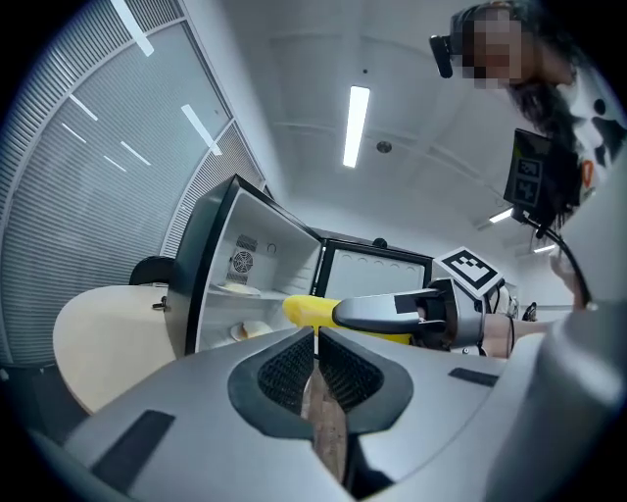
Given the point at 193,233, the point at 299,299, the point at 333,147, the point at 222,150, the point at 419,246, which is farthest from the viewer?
the point at 419,246

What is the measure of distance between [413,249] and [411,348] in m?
3.52

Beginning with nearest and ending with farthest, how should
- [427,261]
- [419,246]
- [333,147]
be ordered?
1. [427,261]
2. [333,147]
3. [419,246]

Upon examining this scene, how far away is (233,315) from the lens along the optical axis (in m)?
0.49

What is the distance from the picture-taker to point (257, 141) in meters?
1.69

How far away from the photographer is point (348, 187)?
3.21 metres

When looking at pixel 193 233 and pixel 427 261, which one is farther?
pixel 427 261

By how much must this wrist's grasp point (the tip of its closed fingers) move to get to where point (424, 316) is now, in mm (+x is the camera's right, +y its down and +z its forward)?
(95, 7, 4)

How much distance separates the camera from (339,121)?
79.69 inches

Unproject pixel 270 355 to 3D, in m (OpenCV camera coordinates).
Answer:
(-0.022, 0.053, 0.066)

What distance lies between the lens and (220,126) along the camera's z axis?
1.05 m

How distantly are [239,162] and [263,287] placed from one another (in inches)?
66.39

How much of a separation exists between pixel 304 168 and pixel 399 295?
3779 mm

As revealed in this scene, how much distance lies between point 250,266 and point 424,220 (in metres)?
3.73

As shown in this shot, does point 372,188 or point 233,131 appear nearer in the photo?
point 233,131

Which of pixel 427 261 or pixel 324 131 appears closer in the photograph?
pixel 427 261

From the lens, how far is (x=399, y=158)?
240.5cm

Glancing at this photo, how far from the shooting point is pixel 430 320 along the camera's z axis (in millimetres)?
109

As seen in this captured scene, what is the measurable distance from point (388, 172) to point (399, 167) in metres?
0.26

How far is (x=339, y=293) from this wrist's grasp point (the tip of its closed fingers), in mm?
422

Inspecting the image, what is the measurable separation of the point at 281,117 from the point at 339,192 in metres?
1.92

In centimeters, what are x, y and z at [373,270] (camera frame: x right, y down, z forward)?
(21.1, 6.5, 50.6)

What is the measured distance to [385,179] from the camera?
2995 mm

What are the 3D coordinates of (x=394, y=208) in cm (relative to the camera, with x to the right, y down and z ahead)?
(179.1, -98.4, 302.3)

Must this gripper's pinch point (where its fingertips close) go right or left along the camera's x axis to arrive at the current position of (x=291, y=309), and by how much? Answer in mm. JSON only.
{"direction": "left", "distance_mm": 37}

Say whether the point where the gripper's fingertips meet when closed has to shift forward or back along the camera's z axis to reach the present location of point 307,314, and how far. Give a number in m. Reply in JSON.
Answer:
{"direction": "forward", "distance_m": 0.049}

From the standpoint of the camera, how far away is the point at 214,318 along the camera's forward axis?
0.43 meters
